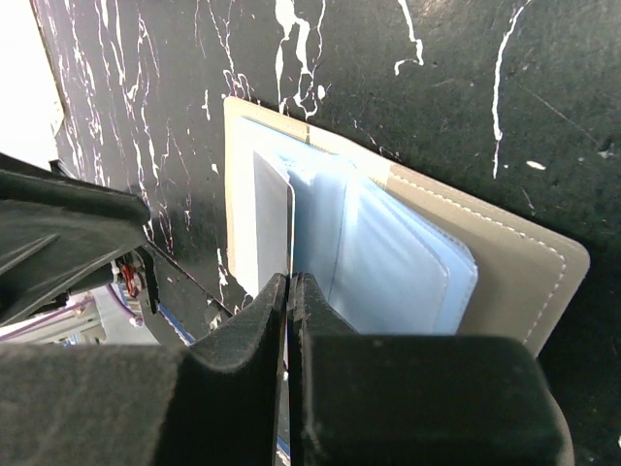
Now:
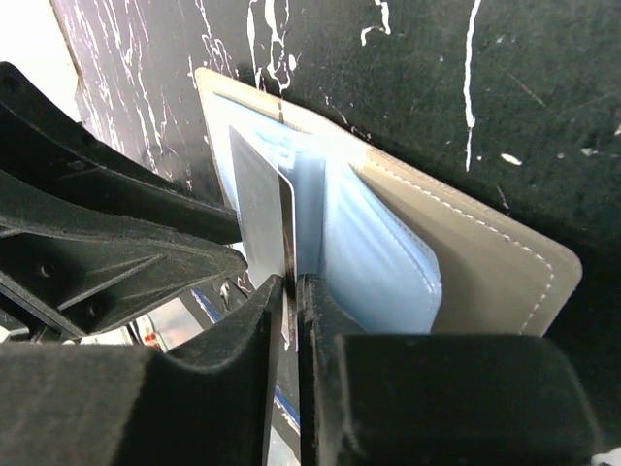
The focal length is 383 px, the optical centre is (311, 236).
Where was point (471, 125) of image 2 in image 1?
[498, 138]
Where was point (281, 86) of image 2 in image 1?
[307, 114]
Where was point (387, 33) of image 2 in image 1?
[420, 64]
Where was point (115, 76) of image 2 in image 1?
[112, 112]
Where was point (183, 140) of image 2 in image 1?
[187, 170]
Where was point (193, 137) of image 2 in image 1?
[199, 167]
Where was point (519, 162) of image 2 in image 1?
[543, 167]
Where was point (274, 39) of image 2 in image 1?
[303, 72]
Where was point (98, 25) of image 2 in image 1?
[100, 64]
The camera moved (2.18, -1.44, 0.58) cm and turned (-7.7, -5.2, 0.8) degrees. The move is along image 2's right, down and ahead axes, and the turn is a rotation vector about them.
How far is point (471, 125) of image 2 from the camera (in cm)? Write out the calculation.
Match in image 1: (498, 138)
Lens distortion: small
Without the rotation = (498, 138) rotated by (7.7, 5.2, -0.8) degrees = (552, 71)
Shift in x = 552 - 471 = 81 px
Pixels from centre = 552 - 311 = 241 px
Depth = (focal length · move right - pixels from centre · move ahead) / shift = (383 · 2.18 - 241 · 0.58) / 81 = (834.94 - 139.78) / 81 = 695.16 / 81 = 8.6 cm
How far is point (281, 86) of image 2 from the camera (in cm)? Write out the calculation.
Match in image 1: (307, 114)
Lens distortion: small
Without the rotation = (307, 114) rotated by (7.7, 5.2, -0.8) degrees = (340, 54)
Shift in x = 340 - 281 = 59 px
Pixels from centre = 340 - 311 = 29 px
Depth = (focal length · move right - pixels from centre · move ahead) / shift = (383 · 2.18 - 29 · 0.58) / 59 = (834.94 - 16.82) / 59 = 818.12 / 59 = 13.9 cm
